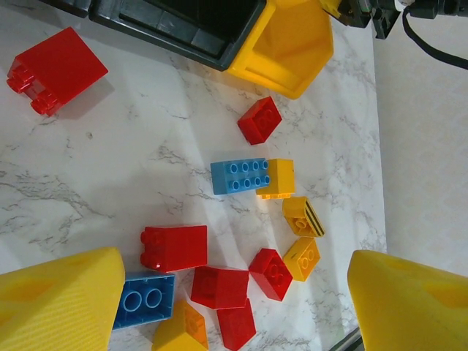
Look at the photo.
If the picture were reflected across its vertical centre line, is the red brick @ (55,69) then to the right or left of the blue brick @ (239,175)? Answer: right
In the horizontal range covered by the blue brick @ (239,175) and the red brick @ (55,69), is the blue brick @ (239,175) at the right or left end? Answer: right
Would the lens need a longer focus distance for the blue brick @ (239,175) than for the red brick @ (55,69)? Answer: yes
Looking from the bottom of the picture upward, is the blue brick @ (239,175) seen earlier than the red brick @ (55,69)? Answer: yes
